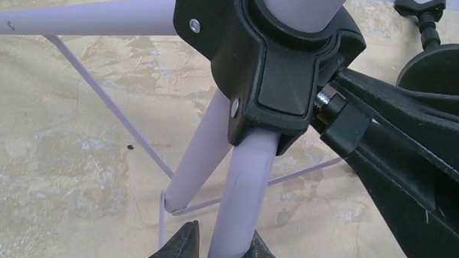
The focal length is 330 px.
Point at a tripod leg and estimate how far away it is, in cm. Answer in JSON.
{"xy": [254, 153], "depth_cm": 10.0}
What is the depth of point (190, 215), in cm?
30.2
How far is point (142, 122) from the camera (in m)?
0.319
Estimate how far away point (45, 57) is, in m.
0.307
